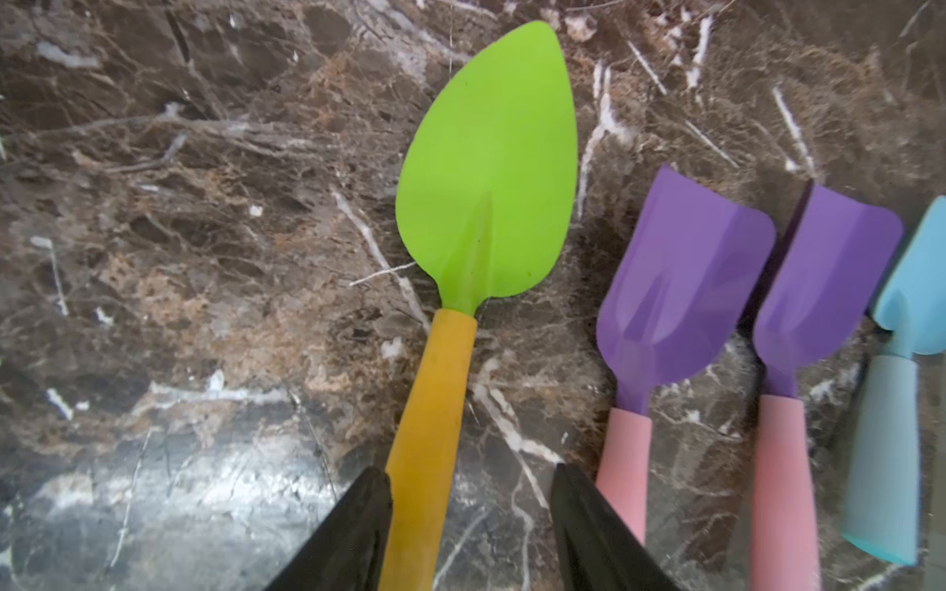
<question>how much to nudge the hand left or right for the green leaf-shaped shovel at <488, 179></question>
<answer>0.2 inches right</answer>
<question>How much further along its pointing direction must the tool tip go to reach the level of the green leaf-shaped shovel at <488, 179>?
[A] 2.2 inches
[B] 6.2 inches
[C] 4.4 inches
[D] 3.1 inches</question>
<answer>D</answer>
